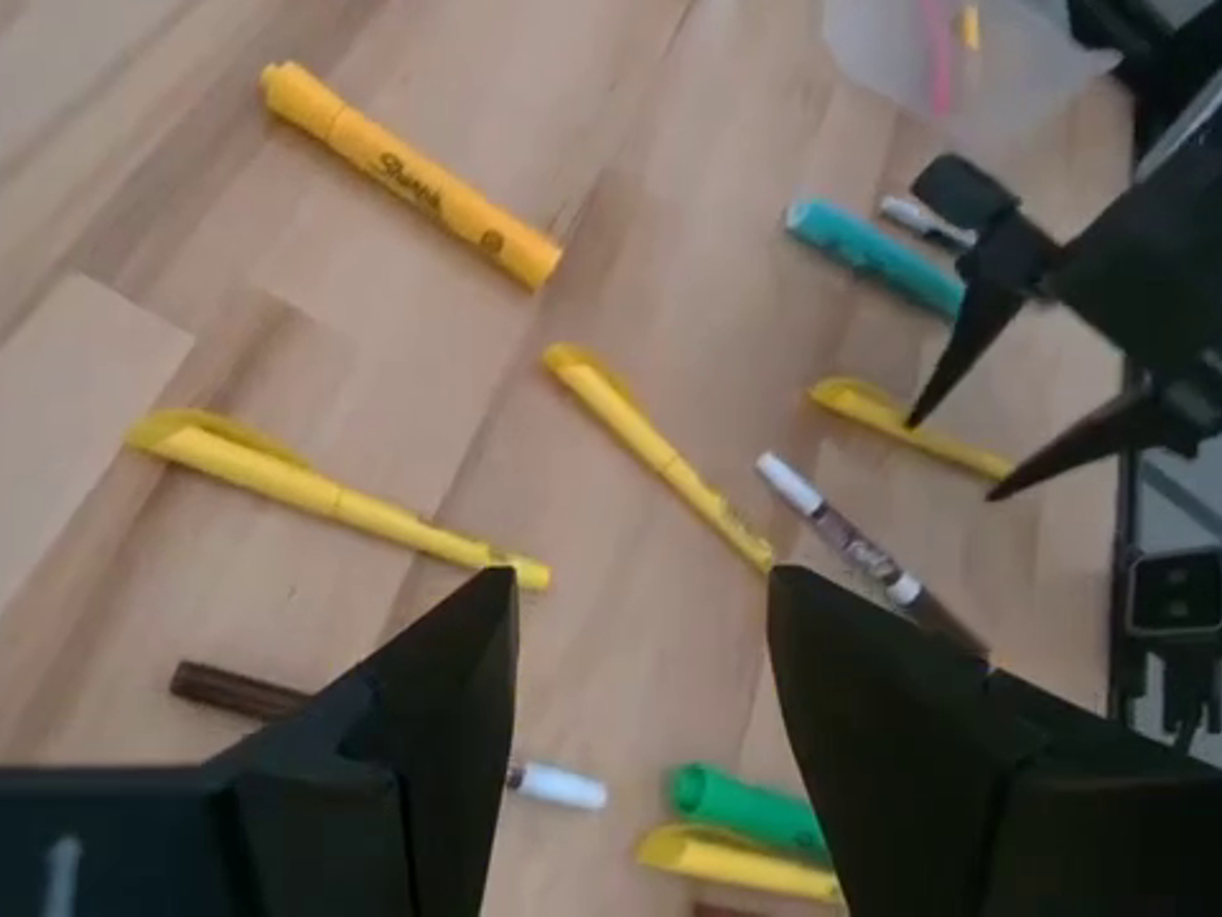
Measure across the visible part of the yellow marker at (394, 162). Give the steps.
Real size ≈ 12.0 cm
Edge pixels: (263, 72), (551, 269)
Size in the image = √((551 − 263)² + (269 − 72)²) = 349 px
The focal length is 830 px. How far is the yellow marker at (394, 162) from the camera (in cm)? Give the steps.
Distance from the camera = focal length × real size / size in the image = 830 × 12.0 / 349 = 28.5 cm
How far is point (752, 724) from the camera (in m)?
0.31
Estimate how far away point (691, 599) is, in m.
0.31
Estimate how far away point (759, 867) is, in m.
0.28
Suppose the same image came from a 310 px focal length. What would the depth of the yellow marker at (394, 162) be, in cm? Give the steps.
Distance from the camera = focal length × real size / size in the image = 310 × 12.0 / 349 = 10.7 cm
